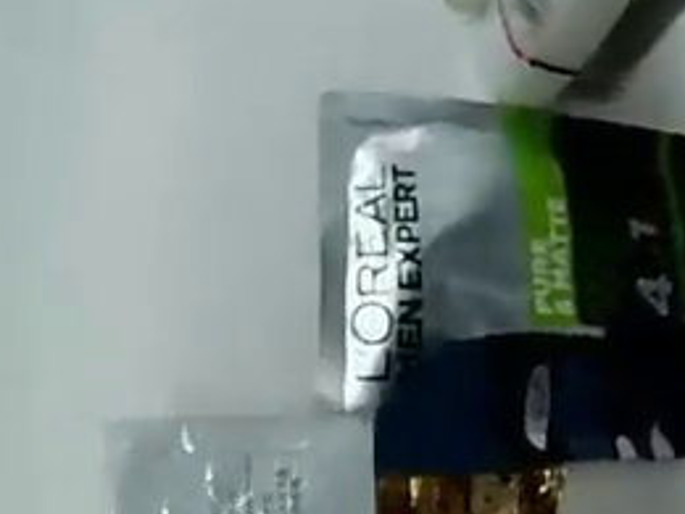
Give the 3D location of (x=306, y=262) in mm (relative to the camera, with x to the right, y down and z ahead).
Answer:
(-10, 2, 161)

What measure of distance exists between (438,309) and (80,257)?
10.7 cm

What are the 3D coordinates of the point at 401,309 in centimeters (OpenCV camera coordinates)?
(1.7, 1.5, 15.8)

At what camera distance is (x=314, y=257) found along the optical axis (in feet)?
0.53

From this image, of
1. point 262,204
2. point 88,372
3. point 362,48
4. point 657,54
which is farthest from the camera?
point 657,54

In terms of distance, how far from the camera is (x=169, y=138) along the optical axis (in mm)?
169

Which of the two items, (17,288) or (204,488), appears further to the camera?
(17,288)

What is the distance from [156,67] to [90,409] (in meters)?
0.12

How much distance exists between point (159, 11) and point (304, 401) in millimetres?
147

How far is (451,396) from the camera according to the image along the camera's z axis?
0.15 m

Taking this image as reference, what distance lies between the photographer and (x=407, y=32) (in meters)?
0.19

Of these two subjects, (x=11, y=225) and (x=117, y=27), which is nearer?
(x=11, y=225)

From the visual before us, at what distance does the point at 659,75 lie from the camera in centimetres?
20.3

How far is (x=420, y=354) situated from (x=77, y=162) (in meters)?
0.12

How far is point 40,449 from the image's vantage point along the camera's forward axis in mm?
136

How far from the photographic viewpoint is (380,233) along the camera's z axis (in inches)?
6.47

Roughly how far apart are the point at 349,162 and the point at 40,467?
0.13 m

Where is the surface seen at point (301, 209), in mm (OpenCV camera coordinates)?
(-12, -14, 166)

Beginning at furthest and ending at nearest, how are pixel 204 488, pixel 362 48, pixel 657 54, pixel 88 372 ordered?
pixel 657 54
pixel 362 48
pixel 88 372
pixel 204 488

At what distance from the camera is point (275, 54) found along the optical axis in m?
0.18

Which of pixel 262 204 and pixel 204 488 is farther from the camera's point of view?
pixel 262 204

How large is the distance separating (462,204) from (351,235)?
36 mm

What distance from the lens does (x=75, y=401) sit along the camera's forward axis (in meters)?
0.14
